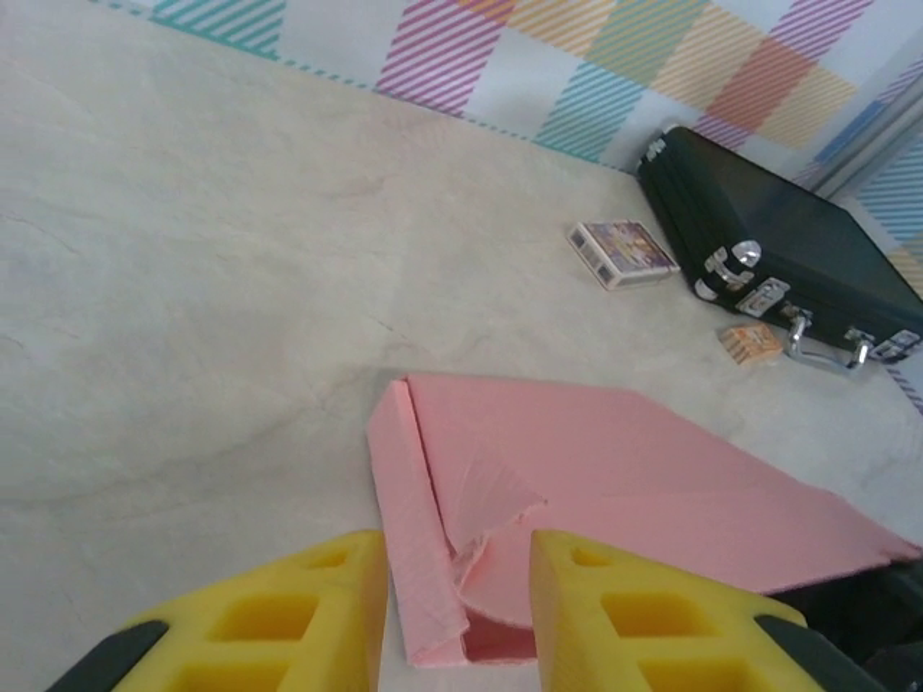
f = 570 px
> Sorting objects by depth in ascending order, with depth measured from the camera, which comes first, the small printed card pack @ <620, 251> or the pink card @ <482, 462>?
the pink card
> Would the small printed card pack @ <620, 251> take up more of the picture if it were relocated to the pink card @ <482, 462>'s position?
yes
> Using clock directions with 12 straight ahead, is the small printed card pack @ <620, 251> nearer 3 o'clock or 9 o'clock for someone in front of the camera facing it?
9 o'clock
> When listing objects in order starting from the image's right edge, does the small printed card pack @ <620, 251> come after or before the gripper?
before
> If this photo were turned upside down, which would then appear lower in it: the small printed card pack @ <620, 251> or the pink card @ <482, 462>?
the small printed card pack
